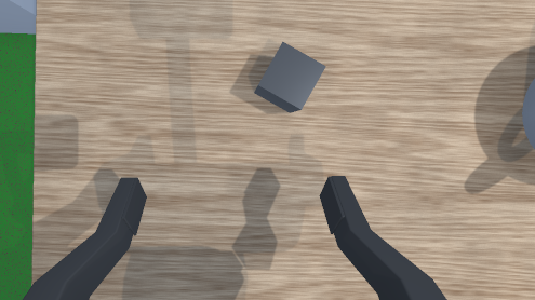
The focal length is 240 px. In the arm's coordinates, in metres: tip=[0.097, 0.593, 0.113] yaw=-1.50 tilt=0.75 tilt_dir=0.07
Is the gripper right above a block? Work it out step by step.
Block: pixel (290, 79)
Where the gripper would land if lowered straight down: (233, 171)
Offset right in the picture ≈ 0.035 m
Offset up in the picture ≈ 0.062 m
Picture right, in the arm's axes = (cos(yaw), sin(yaw)) = (cos(-1.50), sin(-1.50)) = (0.071, -0.997)
Picture up, in the arm's axes = (-sin(yaw), cos(yaw)) = (0.997, 0.071)
Move = offset right * picture right + offset up * picture up = 0.035 * (0.071, -0.997) + 0.062 * (0.997, 0.071) = (0.064, -0.030) m
Goal = tip + move = (0.097, 0.593) + (0.064, -0.030) = (0.161, 0.563) m
Distance to move = sqrt(0.064^2 + (-0.030)^2) = 0.071 m
Lined up (within 0.02 m)? 0.071 >= 0.02, so no
